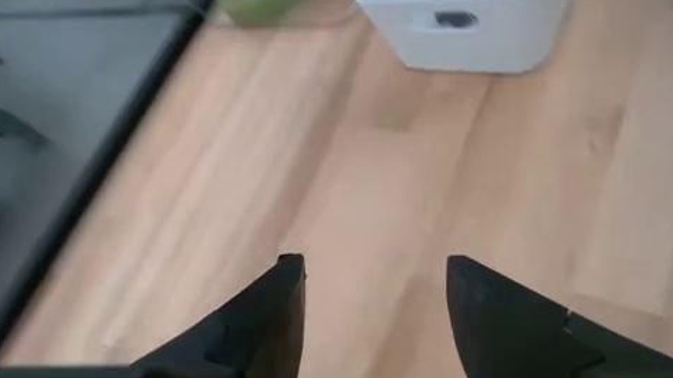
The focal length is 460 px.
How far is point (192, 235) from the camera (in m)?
0.41
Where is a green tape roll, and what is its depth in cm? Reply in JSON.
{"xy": [256, 9], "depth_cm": 50.6}
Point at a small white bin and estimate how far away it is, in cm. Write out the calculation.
Pixel: (464, 4)
Opposite edges: (359, 5), (568, 5)
Apparent size = 568 − 359 = 209 px
True size ≈ 14.4 cm
Distance = focal length × true size / apparent size = 460 × 14.4 / 209 = 31.7 cm
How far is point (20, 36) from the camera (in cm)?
348.8
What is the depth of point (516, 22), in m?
0.29
